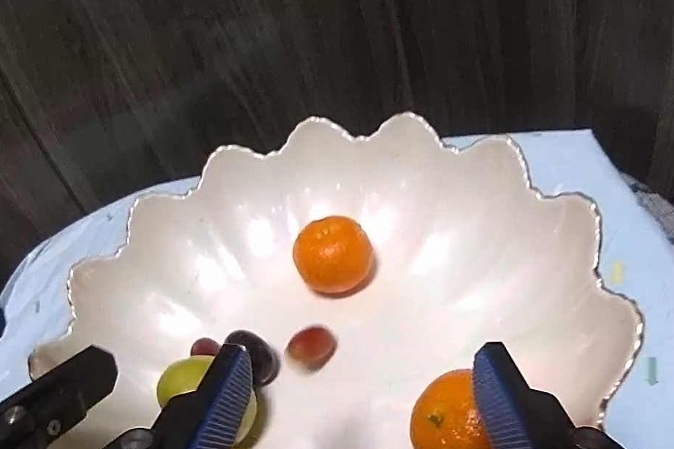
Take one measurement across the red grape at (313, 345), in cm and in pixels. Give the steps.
Real span ≈ 2.5 cm
Opposite edges: (295, 363), (329, 330)
Span in the image = sqrt((329 - 295)^2 + (363 - 330)^2) = 47 px
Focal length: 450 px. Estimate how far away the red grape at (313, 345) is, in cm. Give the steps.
Depth = focal length * real span / span in the image = 450 * 2.5 / 47 = 23.9 cm
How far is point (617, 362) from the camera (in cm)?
13.5
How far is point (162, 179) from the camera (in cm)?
47.7
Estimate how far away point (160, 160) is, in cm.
46.5
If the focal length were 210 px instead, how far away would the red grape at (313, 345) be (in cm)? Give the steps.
Depth = focal length * real span / span in the image = 210 * 2.5 / 47 = 11.2 cm
